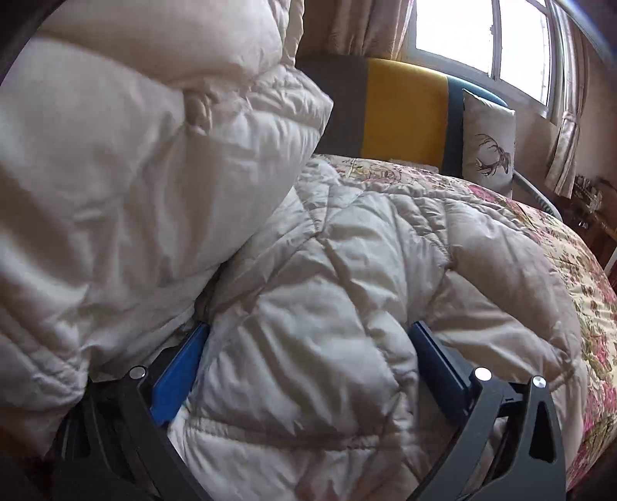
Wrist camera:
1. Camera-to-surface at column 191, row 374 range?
About 0.079 m from the camera.
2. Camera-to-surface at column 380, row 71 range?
About 0.769 m from the camera.
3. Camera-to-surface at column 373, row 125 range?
About 0.887 m from the camera.
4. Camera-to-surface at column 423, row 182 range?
About 0.383 m from the camera.
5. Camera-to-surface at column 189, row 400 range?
About 0.074 m from the camera.
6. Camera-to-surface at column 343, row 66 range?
About 0.794 m from the camera.
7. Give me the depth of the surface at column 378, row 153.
It's about 0.942 m away.
